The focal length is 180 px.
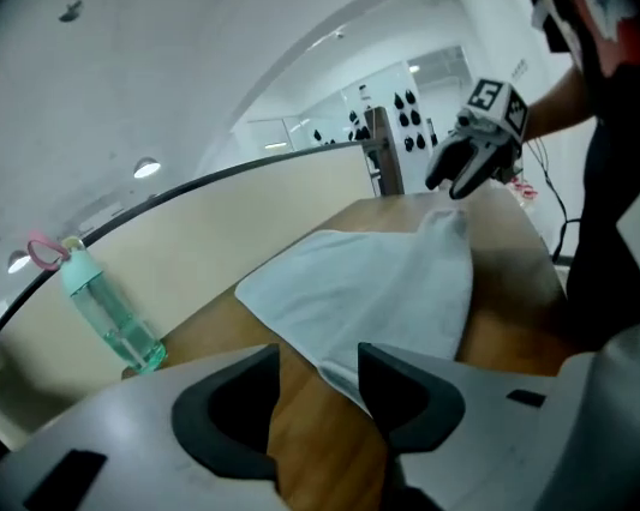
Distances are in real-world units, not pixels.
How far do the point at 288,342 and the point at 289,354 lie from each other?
18 mm

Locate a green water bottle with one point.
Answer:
(108,314)

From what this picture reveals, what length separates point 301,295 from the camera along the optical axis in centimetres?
29.7

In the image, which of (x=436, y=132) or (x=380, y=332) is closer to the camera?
(x=380, y=332)

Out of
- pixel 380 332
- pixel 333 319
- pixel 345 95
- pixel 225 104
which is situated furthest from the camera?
pixel 345 95

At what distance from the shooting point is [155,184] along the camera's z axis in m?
3.203

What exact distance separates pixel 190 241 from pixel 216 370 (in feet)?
1.288

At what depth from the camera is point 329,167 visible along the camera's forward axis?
65.8cm

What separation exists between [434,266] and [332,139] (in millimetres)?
3721

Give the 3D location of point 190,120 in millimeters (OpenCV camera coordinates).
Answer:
(-2264, -2413, 2328)

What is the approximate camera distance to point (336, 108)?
109.43 inches

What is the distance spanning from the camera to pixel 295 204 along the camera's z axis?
557 millimetres

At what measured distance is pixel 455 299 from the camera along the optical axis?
0.181m

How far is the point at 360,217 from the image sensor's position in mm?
563

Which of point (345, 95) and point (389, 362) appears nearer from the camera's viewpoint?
point (389, 362)

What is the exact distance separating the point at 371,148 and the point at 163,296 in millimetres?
1250

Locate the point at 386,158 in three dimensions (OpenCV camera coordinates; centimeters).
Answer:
(48.7, -71.4, 120.5)

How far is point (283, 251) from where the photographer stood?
0.523 meters
